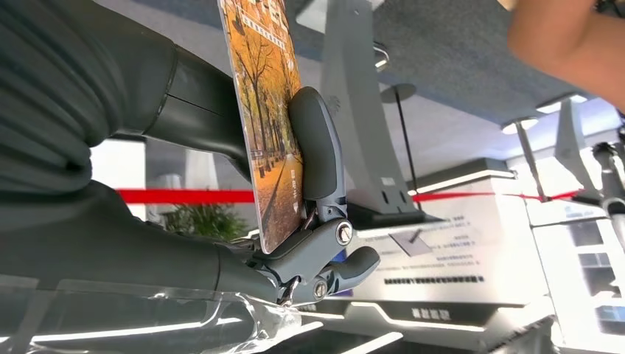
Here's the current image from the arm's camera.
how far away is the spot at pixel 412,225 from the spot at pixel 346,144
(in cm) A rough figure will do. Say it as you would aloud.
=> Forty centimetres.
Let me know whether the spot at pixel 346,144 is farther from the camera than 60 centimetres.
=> Yes.
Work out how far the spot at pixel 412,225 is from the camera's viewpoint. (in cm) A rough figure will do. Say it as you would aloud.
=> One hundred twenty-two centimetres.
